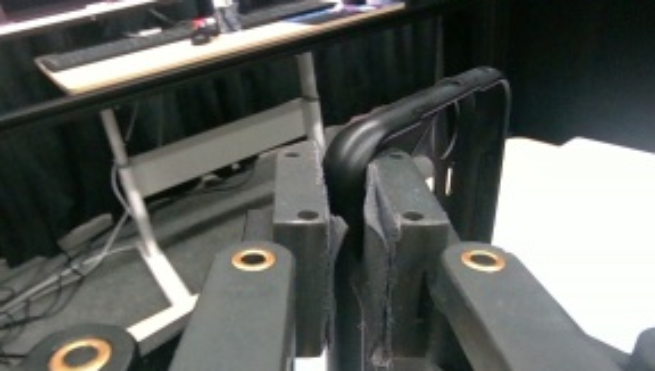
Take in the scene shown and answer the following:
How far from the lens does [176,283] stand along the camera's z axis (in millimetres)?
1620

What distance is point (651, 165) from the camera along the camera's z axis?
0.610m

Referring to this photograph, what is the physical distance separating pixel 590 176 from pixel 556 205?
8.5 cm

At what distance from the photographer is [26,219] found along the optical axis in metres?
1.836

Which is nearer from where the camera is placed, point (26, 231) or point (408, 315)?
point (408, 315)

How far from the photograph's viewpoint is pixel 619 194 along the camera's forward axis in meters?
0.561

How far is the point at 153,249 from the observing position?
1.732 m

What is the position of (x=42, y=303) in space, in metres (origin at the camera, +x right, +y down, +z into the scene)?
(-1.000, 0.414, 1.664)

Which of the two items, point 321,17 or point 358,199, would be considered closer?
point 358,199

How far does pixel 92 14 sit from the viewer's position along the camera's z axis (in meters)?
1.443

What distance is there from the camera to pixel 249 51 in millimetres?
1166

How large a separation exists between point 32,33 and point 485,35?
131.0 centimetres

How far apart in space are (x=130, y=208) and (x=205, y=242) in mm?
326

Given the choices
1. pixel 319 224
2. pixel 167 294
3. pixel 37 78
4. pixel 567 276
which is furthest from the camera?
pixel 37 78

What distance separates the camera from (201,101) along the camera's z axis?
2049 millimetres

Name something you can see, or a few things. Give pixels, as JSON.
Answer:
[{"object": "phone case", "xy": [476, 135]}]

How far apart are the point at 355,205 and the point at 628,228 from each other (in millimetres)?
496

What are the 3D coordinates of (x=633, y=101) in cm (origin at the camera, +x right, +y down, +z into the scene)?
(78.9, -21.6, 131.1)
